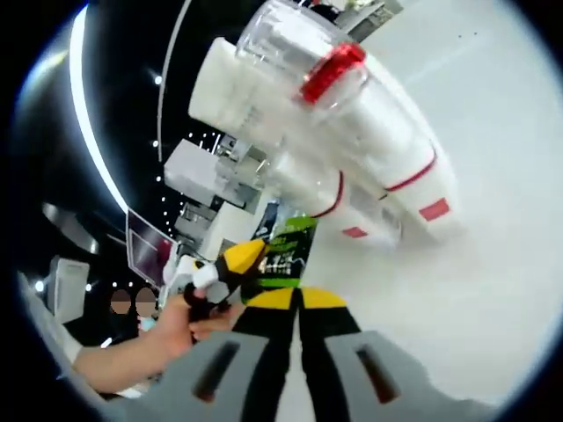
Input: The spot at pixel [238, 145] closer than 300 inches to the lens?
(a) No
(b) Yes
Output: b
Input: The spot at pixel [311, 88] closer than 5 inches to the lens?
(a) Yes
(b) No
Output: a
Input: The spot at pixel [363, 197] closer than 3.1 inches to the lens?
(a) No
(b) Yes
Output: a
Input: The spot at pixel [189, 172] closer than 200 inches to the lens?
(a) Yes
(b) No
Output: a
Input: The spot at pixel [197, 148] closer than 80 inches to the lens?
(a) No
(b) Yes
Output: a
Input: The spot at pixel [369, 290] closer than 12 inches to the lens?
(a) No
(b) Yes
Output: b
